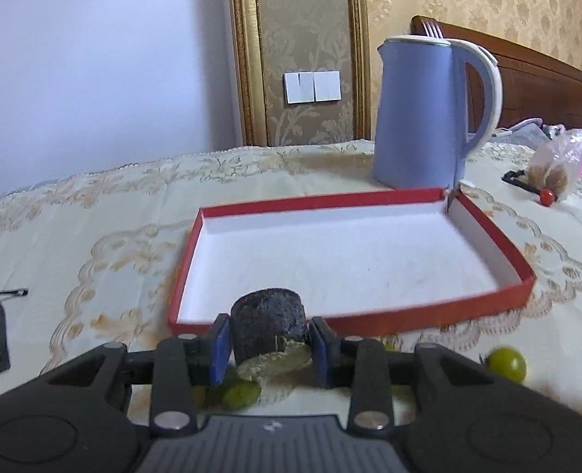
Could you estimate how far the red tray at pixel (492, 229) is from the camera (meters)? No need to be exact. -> approximately 0.33 meters
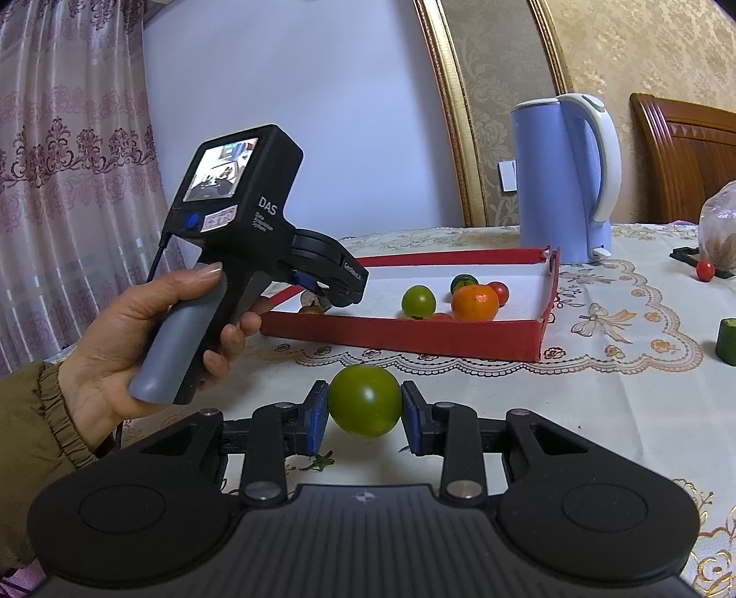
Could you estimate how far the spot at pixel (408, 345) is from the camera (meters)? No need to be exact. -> approximately 0.29 meters
